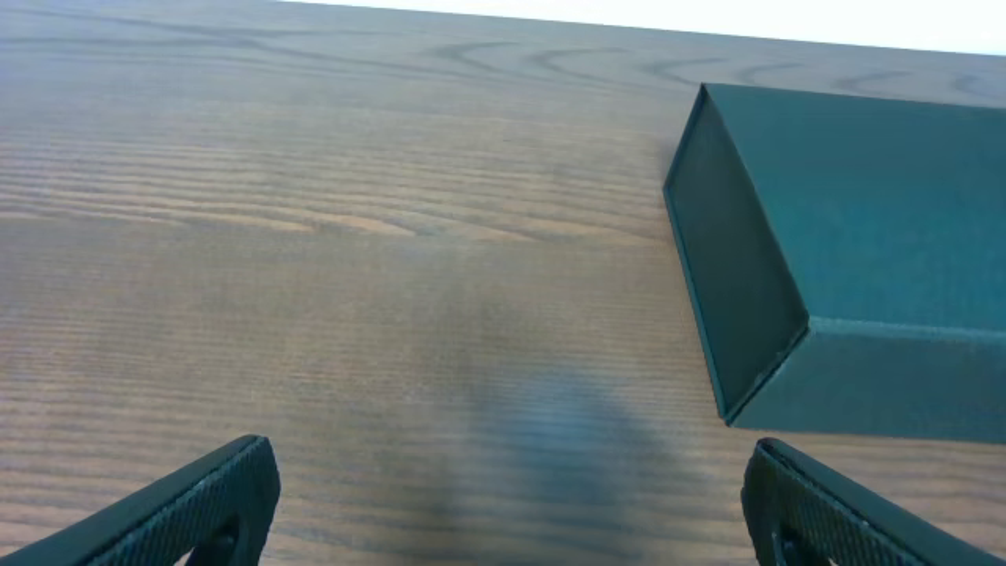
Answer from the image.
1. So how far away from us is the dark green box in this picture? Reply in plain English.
The camera is separated from the dark green box by 0.206 m.
